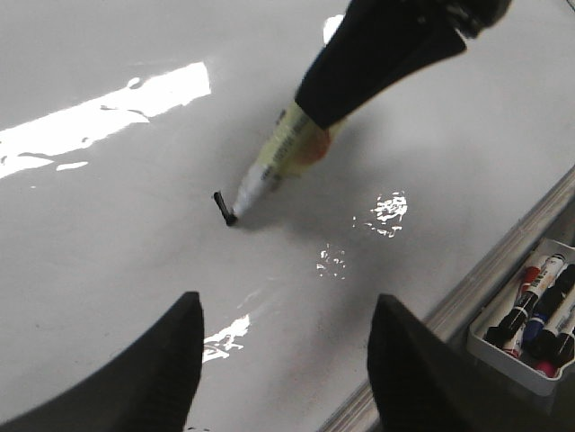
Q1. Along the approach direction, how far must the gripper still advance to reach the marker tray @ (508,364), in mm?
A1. 244 millimetres

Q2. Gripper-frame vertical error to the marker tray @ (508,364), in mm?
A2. down 226 millimetres

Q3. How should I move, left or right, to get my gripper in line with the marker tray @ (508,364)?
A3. right

